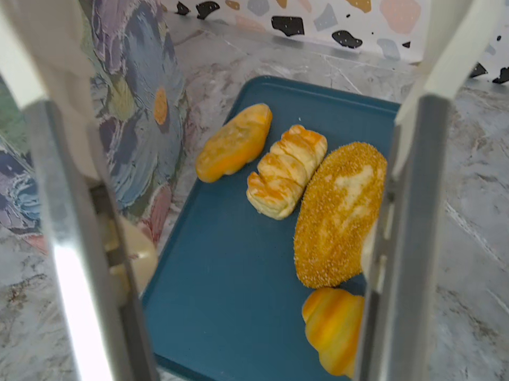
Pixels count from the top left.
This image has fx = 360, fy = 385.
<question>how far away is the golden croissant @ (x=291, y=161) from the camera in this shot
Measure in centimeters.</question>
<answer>39.9</answer>
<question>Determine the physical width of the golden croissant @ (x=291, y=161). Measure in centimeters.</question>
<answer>5.7</answer>
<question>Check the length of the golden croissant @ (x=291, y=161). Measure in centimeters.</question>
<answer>10.9</answer>
